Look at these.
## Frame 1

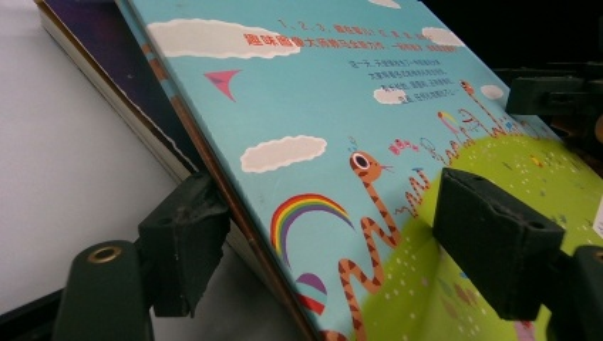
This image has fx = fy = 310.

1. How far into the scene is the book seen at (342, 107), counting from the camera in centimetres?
11.5 centimeters.
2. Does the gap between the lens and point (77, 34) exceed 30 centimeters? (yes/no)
No.
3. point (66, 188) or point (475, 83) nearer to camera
Point (66, 188).
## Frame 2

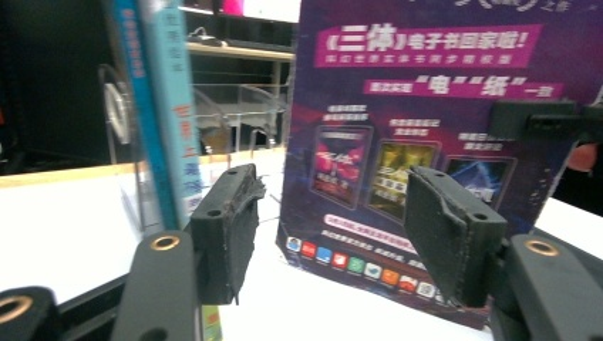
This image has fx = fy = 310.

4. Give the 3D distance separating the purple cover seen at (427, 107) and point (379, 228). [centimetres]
10.0 centimeters.
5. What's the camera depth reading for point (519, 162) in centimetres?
19.9 centimeters.
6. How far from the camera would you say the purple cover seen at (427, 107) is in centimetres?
20.7 centimeters.
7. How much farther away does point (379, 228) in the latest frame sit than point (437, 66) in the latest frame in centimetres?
5.0 centimeters.
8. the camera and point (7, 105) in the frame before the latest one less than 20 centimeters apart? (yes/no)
Yes.
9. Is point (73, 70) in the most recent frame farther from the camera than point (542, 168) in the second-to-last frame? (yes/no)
Yes.
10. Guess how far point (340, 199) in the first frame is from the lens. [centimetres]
8.7 centimeters.
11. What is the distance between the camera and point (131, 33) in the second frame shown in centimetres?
14.0 centimeters.
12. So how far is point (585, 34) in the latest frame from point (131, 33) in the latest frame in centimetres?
23.6 centimeters.
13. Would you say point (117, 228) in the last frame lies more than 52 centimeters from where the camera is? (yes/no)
No.
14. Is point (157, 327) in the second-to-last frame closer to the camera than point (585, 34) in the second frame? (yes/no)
Yes.
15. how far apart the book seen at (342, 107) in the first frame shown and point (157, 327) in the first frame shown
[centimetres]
9.2 centimeters.
